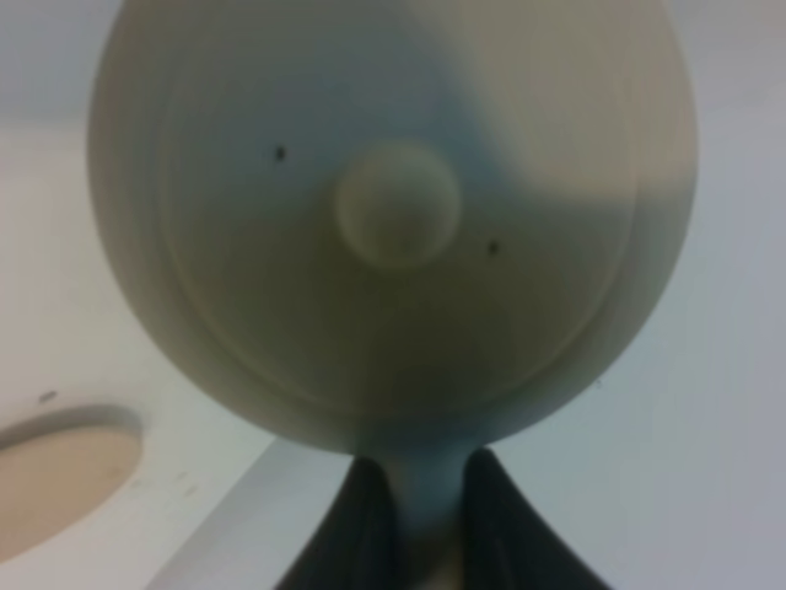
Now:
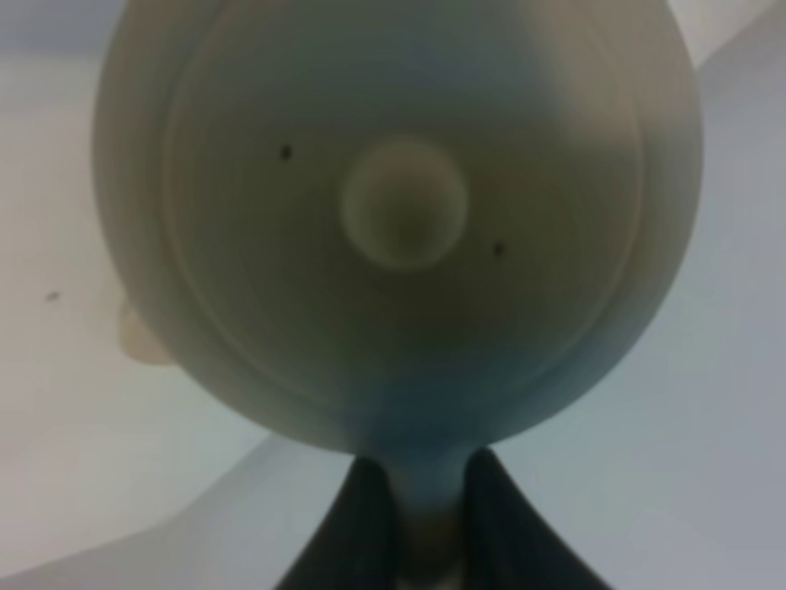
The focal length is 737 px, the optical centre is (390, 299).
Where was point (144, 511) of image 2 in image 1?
out of view
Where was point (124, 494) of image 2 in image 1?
out of view
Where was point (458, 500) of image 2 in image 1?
on the gripper
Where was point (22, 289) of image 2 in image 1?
out of view
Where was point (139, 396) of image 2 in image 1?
out of view
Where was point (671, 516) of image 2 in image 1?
out of view
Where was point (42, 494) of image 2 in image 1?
out of view
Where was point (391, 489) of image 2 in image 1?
on the gripper
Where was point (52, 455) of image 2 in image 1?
out of view
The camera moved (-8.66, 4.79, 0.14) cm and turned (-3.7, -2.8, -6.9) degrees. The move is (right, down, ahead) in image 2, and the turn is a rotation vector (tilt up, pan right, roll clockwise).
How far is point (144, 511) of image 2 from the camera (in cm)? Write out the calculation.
Same point in image 1: out of view, so can't triangulate
Depth by eye ≈ 65.9 cm
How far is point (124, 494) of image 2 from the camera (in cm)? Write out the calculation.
Same point in image 1: out of view, so can't triangulate
Depth by eye ≈ 57.3 cm
